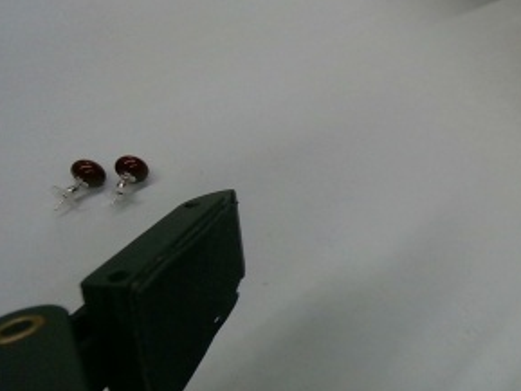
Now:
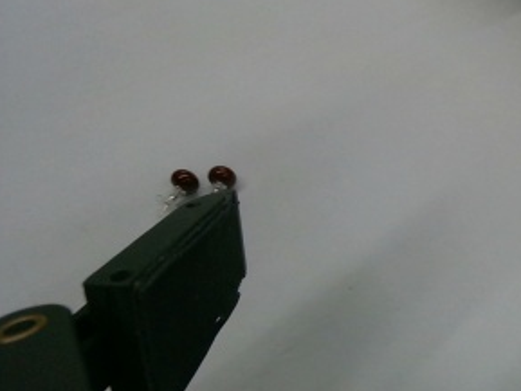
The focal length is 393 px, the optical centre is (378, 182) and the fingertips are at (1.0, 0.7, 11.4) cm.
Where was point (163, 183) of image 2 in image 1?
[65, 174]
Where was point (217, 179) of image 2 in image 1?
[124, 170]
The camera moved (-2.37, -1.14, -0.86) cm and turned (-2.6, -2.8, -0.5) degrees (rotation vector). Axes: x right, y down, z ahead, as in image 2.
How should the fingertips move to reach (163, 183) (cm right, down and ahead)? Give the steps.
In image 1: (65, 174)
Lens distortion: small
Without the rotation = (65, 174) rotated by (2.6, 2.8, 0.5) degrees = (95, 154)
Parallax in x = 95 − 163 = -68 px
Pixels from centre = 95 − 378 = -283 px
Depth = (focal length × move right − pixels from centre × move ahead) / parallax = (393 × (-2.37) − (-283) × (-0.86)) / (-68) = (-931.41 − 243.38) / (-68) = -1174.79 / (-68) = 17.3 cm
Right of the camera = (x − centre x) × depth / focal length = (163 − 378) × 17.3 / 393 = -9.5 cm
Down from the camera = (y − centre y) × depth / focal length = (183 − 182) × 17.3 / 393 = 0.0 cm
Offset = (right, down, depth) − fingertips = (-9.5, 0.0, 17.3) − (1.0, 0.7, 11.4) = (-10.5, -0.7, 5.9) cm
Would closing now pinch that exact spot? no
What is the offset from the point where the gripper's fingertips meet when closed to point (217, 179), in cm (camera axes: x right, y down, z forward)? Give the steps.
In image 1: (124, 170)
Lens distortion: small
Without the rotation = (124, 170) rotated by (2.6, 2.8, 0.5) degrees = (150, 151)
Parallax in x = 150 − 217 = -67 px
Pixels from centre = 150 − 378 = -228 px
Depth = (focal length × move right − pixels from centre × move ahead) / parallax = (393 × (-2.37) − (-228) × (-0.86)) / (-67) = (-931.41 − 196.08) / (-67) = -1127.49 / (-67) = 16.8 cm
Right of the camera = (x − centre x) × depth / focal length = (217 − 378) × 16.8 / 393 = -6.9 cm
Down from the camera = (y − centre y) × depth / focal length = (179 − 182) × 16.8 / 393 = -0.1 cm
Offset = (right, down, depth) − fingertips = (-6.9, -0.1, 16.8) − (1.0, 0.7, 11.4) = (-7.9, -0.8, 5.4) cm
Would closing now pinch that exact spot? no
